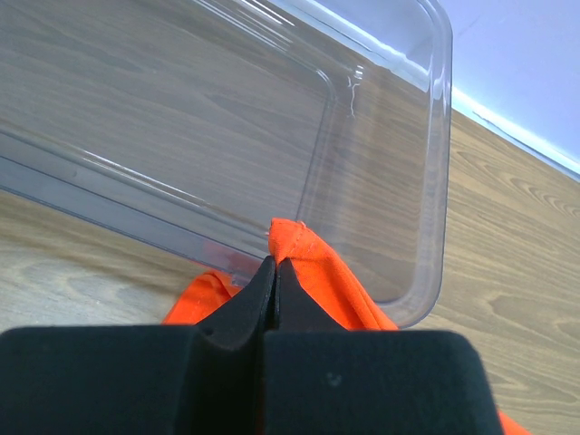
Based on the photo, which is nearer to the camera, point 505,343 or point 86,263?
point 86,263

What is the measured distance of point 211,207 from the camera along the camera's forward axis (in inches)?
10.24

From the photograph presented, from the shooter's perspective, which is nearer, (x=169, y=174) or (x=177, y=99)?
(x=169, y=174)

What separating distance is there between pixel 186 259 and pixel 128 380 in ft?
0.716

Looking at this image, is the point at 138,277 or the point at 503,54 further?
the point at 503,54

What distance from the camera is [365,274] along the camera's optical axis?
30.0 cm

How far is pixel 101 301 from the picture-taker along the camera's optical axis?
0.210 metres

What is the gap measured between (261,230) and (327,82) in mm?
181

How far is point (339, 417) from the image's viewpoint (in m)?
0.029

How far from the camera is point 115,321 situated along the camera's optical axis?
210 mm

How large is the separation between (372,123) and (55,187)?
28.5 cm

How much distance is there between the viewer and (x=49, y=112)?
0.232 meters

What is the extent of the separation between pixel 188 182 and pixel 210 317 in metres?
0.190

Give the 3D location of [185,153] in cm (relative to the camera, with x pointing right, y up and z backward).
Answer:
(-8.0, 5.2, -26.5)

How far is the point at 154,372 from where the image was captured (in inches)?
1.23

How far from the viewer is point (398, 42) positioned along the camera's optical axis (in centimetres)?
42.0

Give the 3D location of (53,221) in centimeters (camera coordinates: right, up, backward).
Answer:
(-14.6, 0.1, -21.3)
